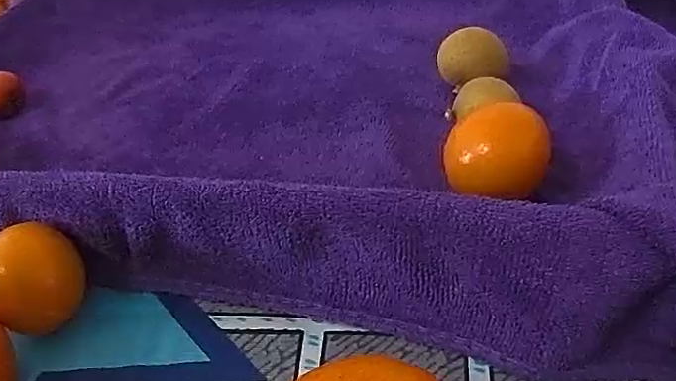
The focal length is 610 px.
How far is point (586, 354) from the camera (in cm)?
13.9
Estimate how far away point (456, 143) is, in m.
0.177
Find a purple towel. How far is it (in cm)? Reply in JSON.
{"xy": [233, 126], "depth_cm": 22.7}
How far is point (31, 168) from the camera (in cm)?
22.2
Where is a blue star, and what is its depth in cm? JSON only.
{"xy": [128, 337], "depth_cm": 16.5}
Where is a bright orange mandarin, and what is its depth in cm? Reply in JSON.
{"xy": [497, 153], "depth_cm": 16.9}
